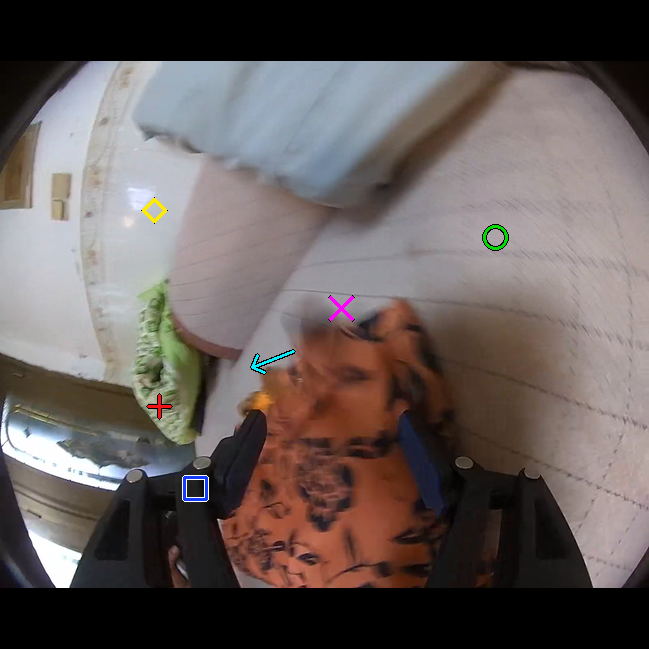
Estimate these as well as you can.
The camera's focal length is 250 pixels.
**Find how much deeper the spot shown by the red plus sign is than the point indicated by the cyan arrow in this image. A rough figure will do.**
The spot shown by the red plus sign is farther by 6 inches.

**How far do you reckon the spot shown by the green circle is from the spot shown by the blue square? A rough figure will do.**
About 7 inches, straight-line.

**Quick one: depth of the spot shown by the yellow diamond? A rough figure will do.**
I'd estimate 18 inches.

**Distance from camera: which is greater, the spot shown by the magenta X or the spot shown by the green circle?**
I'd go with the spot shown by the magenta X.

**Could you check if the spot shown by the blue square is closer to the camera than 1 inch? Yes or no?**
No.

